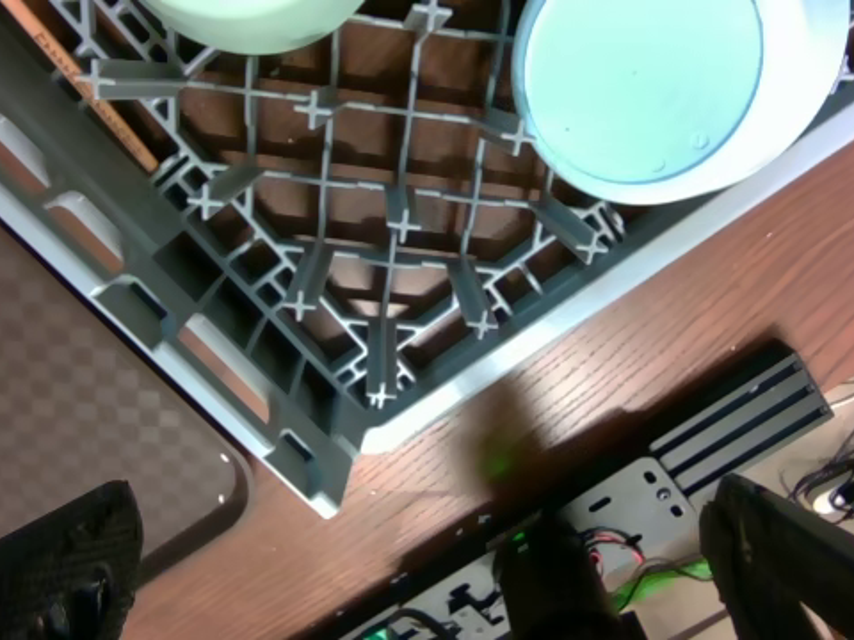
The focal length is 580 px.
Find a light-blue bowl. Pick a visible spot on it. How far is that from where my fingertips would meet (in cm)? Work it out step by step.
Where the fingertips would meet: pixel (411, 529), depth ≈ 9.5 cm
Light-blue bowl: pixel (650, 89), depth ≈ 20.2 cm
Ahead = object depth - fingertip depth = 20.2 - 9.5 = 10.7 cm
Right of the fingertips ≈ 8.4 cm
Down from the fingertips ≈ -11.5 cm
Total distance = sqrt(ahead^2 + right^2 + down^2) = sqrt(10.7^2 + 8.4^2 + (-11.5)^2) = 17.8 cm
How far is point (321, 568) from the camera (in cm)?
41.0
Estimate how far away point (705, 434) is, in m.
0.35
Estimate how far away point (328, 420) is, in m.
0.31
